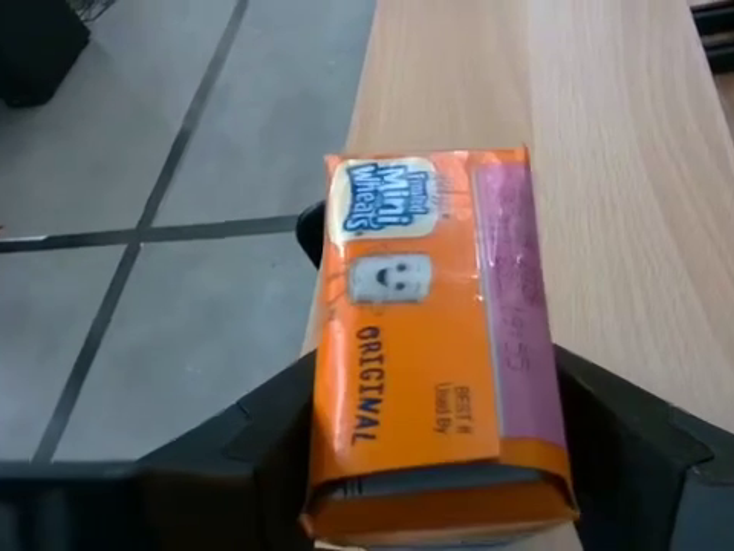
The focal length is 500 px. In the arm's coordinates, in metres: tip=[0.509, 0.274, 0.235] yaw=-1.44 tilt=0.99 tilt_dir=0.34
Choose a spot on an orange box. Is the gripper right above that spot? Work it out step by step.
Orange box: pixel (442, 459)
Going straight down, the gripper lands at: (445, 366)
Gap right in the image ≈ 0.005 m
Gap up in the image ≈ -0.028 m
Image right, in the arm's axes = (cos(yaw), sin(yaw)) = (cos(-1.44), sin(-1.44)) = (0.130, -0.991)
Image up, in the arm's axes = (-sin(yaw), cos(yaw)) = (0.991, 0.130)
Move = gap right · image right + gap up · image up = 0.005 · (0.130, -0.991) + (-0.028) · (0.991, 0.130) = (-0.027, -0.009) m
New position = tip + move = (0.509, 0.274) + (-0.027, -0.009) = (0.482, 0.265) m
Distance to move = √((-0.027)² + (-0.009)²) = 0.028 m
Lined up (within 0.02 m)? 0.028 ≥ 0.02, so no
